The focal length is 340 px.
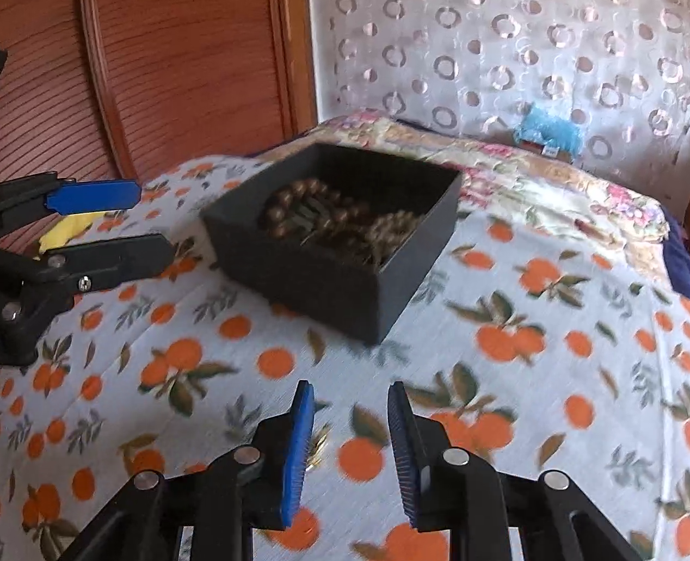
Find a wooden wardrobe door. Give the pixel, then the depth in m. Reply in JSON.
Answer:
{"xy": [179, 52], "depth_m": 0.726}

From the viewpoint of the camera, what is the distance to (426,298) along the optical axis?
205 millimetres

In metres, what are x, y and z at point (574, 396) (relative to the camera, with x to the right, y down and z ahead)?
(0.126, 0.061, 0.144)

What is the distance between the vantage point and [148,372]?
0.17 m

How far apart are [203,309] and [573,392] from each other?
0.769ft

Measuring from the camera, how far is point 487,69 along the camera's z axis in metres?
1.48

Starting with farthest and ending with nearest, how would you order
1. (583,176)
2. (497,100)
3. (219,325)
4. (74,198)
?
(497,100), (583,176), (219,325), (74,198)

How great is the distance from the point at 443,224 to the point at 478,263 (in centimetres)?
4.3

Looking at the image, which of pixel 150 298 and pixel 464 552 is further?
pixel 150 298

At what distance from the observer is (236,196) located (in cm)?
21.6

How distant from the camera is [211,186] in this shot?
35.4 centimetres

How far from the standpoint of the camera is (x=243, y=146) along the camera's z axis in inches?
43.72

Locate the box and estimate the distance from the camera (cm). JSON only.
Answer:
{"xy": [336, 237], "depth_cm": 22.2}

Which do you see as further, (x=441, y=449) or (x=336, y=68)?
(x=336, y=68)

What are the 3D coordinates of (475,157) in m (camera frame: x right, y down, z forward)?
(0.463, -0.450, 1.087)

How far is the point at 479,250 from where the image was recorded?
23.8cm

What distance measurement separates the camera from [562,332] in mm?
176

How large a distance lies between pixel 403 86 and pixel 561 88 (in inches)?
37.32

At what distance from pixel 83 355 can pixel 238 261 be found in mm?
141
